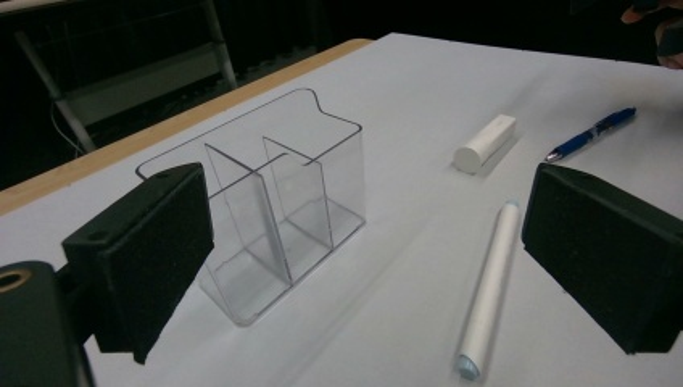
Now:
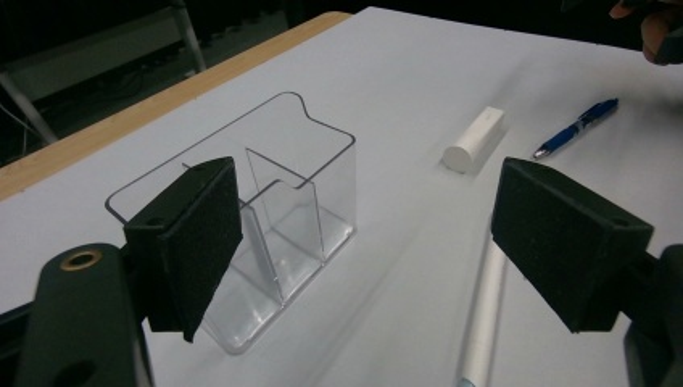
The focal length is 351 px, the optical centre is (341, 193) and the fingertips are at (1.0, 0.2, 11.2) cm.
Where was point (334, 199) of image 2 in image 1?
[346, 195]
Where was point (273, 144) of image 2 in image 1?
[288, 136]
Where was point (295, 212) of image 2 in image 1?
[308, 206]
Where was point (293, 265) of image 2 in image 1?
[303, 251]
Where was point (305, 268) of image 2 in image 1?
[314, 254]
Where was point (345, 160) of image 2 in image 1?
[351, 146]
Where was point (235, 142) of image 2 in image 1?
[254, 131]
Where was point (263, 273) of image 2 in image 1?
[275, 257]
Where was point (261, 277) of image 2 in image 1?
[272, 260]
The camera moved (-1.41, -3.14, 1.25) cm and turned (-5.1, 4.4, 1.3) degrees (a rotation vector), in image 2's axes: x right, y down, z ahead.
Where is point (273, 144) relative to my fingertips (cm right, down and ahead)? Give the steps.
In image 1: (288, 136)
Lens distortion: small
With the camera's turn undone = (288, 136) rotated by (5.1, -4.4, -1.3) degrees = (257, 104)
Parallax in y = 104 - 144 = -40 px
Pixels from centre = 104 - 193 = -89 px
Depth = (focal length * move down - pixels from centre * move ahead) / parallax = (351 * (-3.14) - (-89) * 1.25) / (-40) = (-1102.14 - (-111.25)) / (-40) = -990.89 / (-40) = 24.8 cm
Right of the camera = (x - centre x) * depth / focal length = (273 - 341) * 24.8 / 351 = -4.8 cm
Down from the camera = (y - centre y) * depth / focal length = (144 - 193) * 24.8 / 351 = -3.5 cm
From the fingertips = (right, down, depth) - fingertips = (-4.8, -3.5, 24.8) - (1.0, 0.2, 11.2) = (-5.8, -3.7, 13.6) cm
If I closed now, would that point be between the fingertips? no
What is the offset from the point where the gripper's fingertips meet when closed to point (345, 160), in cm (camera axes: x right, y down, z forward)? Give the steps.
In image 1: (351, 146)
Lens distortion: small
With the camera's turn undone = (351, 146) rotated by (5.1, -4.4, -1.3) degrees = (323, 114)
Parallax in y = 114 - 160 = -46 px
Pixels from centre = 114 - 193 = -79 px
Depth = (focal length * move down - pixels from centre * move ahead) / parallax = (351 * (-3.14) - (-79) * 1.25) / (-46) = (-1102.14 - (-98.75)) / (-46) = -1003.39 / (-46) = 21.8 cm
Right of the camera = (x - centre x) * depth / focal length = (345 - 341) * 21.8 / 351 = 0.2 cm
Down from the camera = (y - centre y) * depth / focal length = (160 - 193) * 21.8 / 351 = -2.0 cm
From the fingertips = (right, down, depth) - fingertips = (0.2, -2.0, 21.8) - (1.0, 0.2, 11.2) = (-0.8, -2.2, 10.6) cm
If I closed now, would that point be between the fingertips? no
